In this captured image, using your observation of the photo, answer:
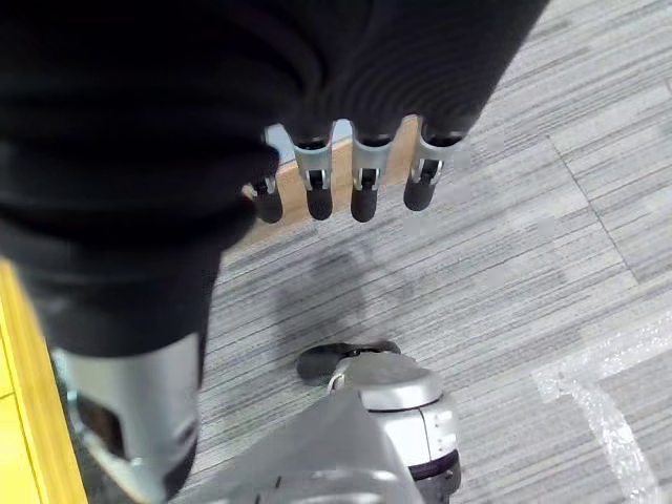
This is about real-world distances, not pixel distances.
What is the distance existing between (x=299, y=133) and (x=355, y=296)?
0.478 meters

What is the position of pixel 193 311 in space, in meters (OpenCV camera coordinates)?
(-0.026, 0.009, 0.070)

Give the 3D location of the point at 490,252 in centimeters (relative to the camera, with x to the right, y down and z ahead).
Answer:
(28.8, -2.9, 55.9)

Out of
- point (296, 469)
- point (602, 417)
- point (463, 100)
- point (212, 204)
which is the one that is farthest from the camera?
point (602, 417)

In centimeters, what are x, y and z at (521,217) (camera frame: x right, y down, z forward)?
(33.7, -8.7, 55.7)

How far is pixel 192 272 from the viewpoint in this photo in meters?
0.062

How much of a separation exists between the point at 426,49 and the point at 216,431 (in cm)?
65.6

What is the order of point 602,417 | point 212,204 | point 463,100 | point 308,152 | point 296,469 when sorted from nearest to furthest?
point 212,204 < point 463,100 < point 308,152 < point 296,469 < point 602,417

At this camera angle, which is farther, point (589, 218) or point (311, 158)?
point (589, 218)

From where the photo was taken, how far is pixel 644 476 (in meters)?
0.492

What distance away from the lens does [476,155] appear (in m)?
0.578

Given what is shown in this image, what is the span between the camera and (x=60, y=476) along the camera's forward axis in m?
0.418

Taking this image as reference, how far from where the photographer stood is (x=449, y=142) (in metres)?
0.134

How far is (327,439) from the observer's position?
8.07 inches

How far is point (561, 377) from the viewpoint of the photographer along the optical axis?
525mm

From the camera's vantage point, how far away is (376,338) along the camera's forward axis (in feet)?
1.880

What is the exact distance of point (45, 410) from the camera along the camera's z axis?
43.4cm

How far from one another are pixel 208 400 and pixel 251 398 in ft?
0.266

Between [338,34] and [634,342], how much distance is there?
677 mm

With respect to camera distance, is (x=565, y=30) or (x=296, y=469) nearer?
(x=296, y=469)

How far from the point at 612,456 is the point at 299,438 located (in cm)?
57.4
